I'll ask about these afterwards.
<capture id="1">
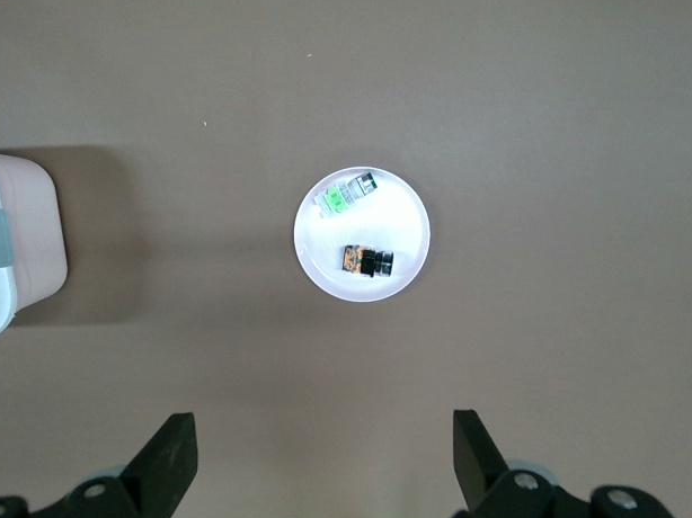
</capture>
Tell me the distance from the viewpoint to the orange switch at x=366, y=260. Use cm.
59.8 cm.
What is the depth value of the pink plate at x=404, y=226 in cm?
Approximately 60.1 cm.
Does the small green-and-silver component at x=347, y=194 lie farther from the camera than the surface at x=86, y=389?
no
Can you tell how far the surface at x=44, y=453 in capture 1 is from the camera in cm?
69.6 cm from the camera.
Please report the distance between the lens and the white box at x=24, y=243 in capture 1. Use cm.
53.4 cm, roughly.
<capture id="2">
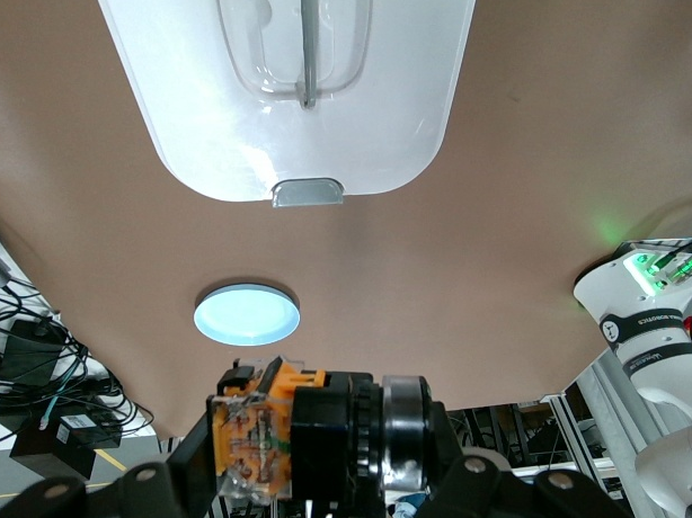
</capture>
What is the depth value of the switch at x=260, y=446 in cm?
13.0 cm.
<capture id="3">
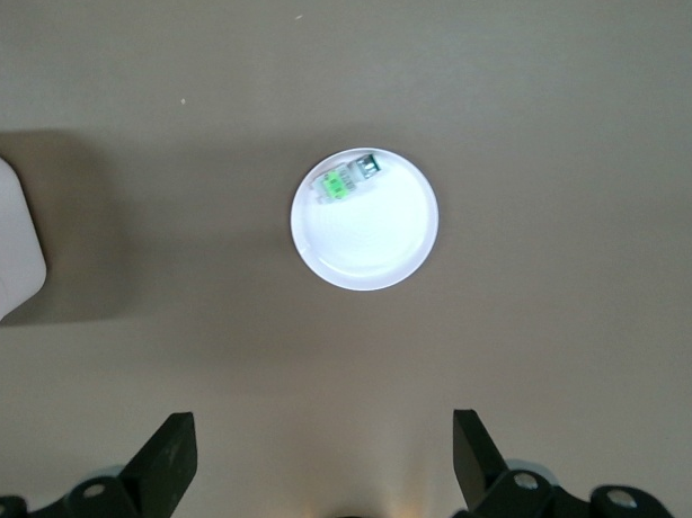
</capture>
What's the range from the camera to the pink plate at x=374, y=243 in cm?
The camera is 57.5 cm from the pink plate at x=374, y=243.
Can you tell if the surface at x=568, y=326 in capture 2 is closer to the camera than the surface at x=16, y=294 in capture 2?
no
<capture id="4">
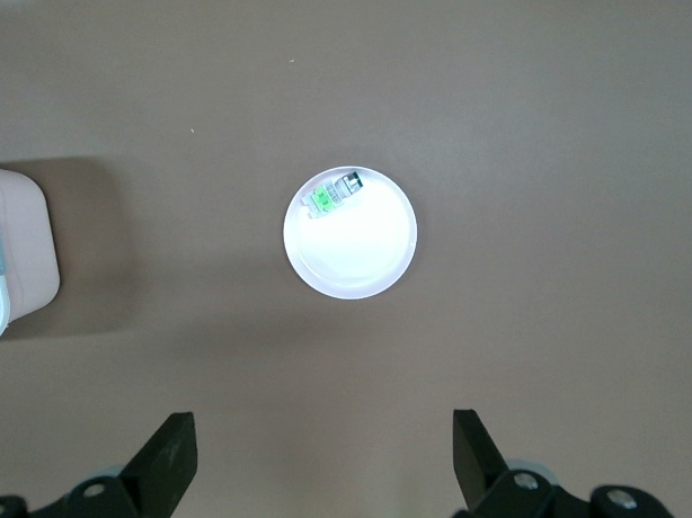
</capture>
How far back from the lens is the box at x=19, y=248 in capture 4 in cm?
The box at x=19, y=248 in capture 4 sits about 54.6 cm away.
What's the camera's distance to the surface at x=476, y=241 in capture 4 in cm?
61.8 cm from the camera.
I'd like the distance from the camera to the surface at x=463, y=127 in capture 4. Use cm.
Close to 59.6 cm.
